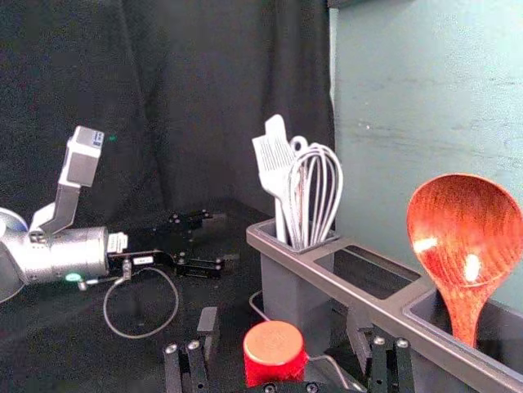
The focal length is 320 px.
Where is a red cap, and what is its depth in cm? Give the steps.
Location: (274, 351)
Edge pixels: (243, 356), (305, 347)
Size in the image = sqrt((305 - 243)^2 + (356 - 347)^2) = 63 px
Real size ≈ 2.9 cm
Distance = focal length * real size / size in the image = 320 * 2.9 / 63 = 14.7 cm
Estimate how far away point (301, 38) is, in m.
0.82
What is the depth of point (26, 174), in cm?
68.4
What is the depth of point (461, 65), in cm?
62.3
